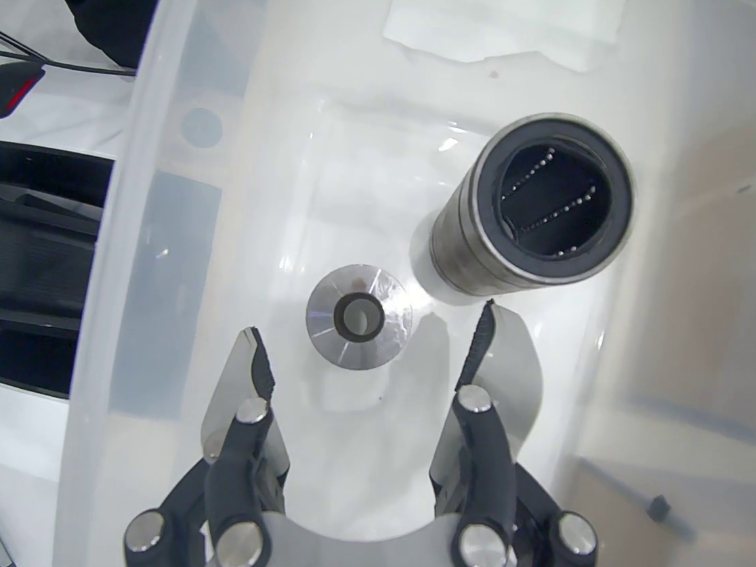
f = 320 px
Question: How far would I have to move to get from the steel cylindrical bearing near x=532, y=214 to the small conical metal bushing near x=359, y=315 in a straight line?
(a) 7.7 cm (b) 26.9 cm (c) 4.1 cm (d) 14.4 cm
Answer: a

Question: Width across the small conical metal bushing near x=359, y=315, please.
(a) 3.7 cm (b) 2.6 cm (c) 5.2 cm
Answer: a

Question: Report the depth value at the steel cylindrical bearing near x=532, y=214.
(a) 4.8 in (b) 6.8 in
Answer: a

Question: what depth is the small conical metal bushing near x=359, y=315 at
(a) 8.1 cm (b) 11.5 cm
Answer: b

